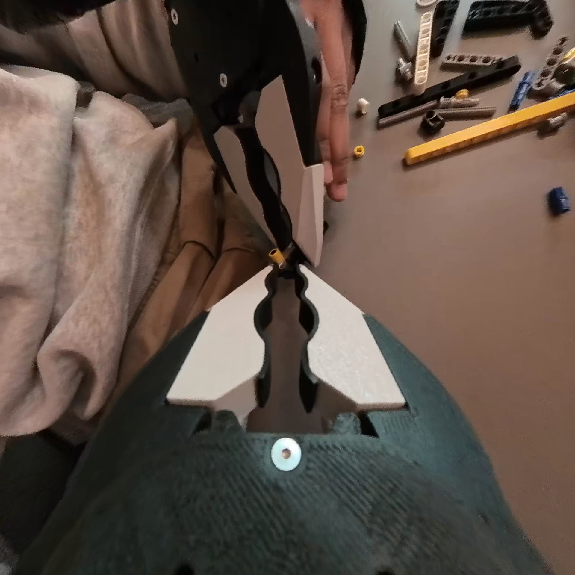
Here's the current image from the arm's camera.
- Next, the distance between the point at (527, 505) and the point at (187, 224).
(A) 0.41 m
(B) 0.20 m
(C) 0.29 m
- C
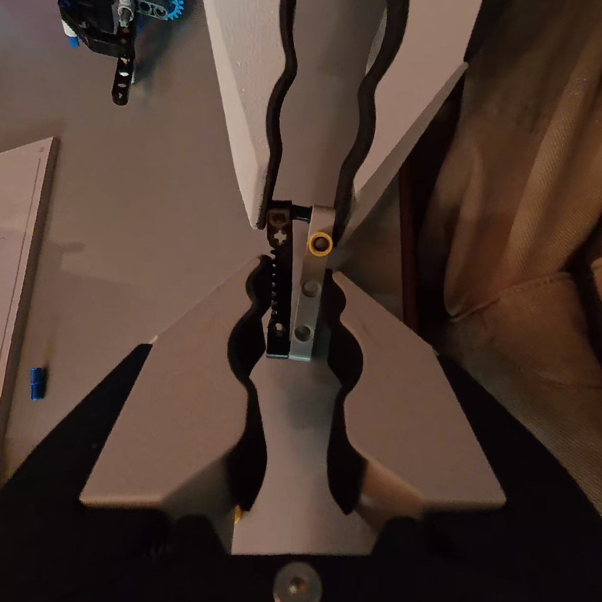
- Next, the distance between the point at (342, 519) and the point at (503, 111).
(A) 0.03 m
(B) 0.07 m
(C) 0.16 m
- C
